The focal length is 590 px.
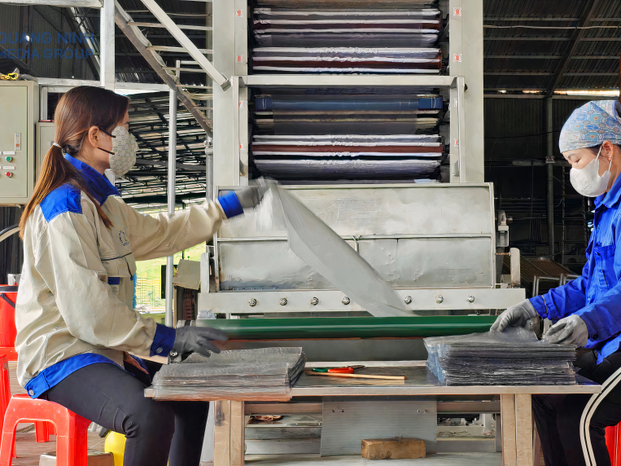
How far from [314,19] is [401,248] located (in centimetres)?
141

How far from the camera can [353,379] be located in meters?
1.70

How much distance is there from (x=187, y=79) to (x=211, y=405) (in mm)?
13045

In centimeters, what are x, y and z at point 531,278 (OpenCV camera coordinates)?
(428, 88, 1117)

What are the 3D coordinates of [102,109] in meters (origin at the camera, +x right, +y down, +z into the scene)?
(-0.71, -0.42, 2.04)

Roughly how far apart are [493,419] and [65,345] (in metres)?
2.39

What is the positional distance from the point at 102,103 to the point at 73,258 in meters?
0.60

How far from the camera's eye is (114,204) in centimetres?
213

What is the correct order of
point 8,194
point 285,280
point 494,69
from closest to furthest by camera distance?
1. point 285,280
2. point 8,194
3. point 494,69

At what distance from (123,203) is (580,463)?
5.84 feet

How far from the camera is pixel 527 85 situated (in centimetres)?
1465

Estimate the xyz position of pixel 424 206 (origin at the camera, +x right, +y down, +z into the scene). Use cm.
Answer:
(59, -14, 300)

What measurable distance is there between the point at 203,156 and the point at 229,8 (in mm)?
11482

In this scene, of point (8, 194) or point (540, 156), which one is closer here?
point (8, 194)

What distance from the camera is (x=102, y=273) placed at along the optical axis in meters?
1.81

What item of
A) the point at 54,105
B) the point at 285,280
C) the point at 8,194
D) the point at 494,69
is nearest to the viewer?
the point at 285,280

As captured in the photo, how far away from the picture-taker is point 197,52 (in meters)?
3.08

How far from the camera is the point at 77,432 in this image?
77.8 inches

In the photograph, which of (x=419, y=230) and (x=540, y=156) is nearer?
(x=419, y=230)

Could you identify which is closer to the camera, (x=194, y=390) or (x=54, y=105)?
(x=194, y=390)

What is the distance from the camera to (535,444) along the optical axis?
2.44 metres

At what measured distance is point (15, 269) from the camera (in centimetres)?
1343

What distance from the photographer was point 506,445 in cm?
156
